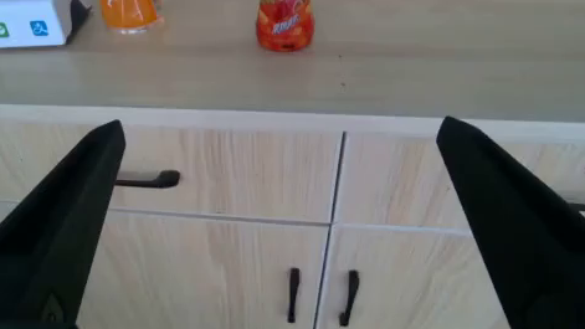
**Question:** Between pixel 455,102 and the cupboard doors @ 312,286, what's closest to the camera?
[1] the cupboard doors @ 312,286
[2] pixel 455,102
**Answer:** [2]

**Question:** For this image, determine the depth of pixel 92,314.
[1] 16 inches
[2] 88 inches
[3] 29 inches
[4] 50 inches
**Answer:** [3]

**Question:** Give the depth of pixel 16,153 relative to the camera.
[1] 9 inches
[2] 16 inches
**Answer:** [2]

**Question:** Of pixel 200,124 and pixel 529,26, which lies nearer to the camera?
[1] pixel 529,26
[2] pixel 200,124
**Answer:** [2]

**Question:** What is the depth value of pixel 350,263?
[1] 44 inches
[2] 10 inches
[3] 94 inches
[4] 21 inches
**Answer:** [4]

**Question:** Report the depth value at pixel 270,52.
[1] 17 inches
[2] 4 inches
[3] 9 inches
[4] 2 inches
**Answer:** [1]

**Question:** Estimate the true distance between the cupboard doors @ 312,286 and pixel 270,52.
[1] 13 inches
[2] 6 inches
[3] 3 inches
**Answer:** [1]

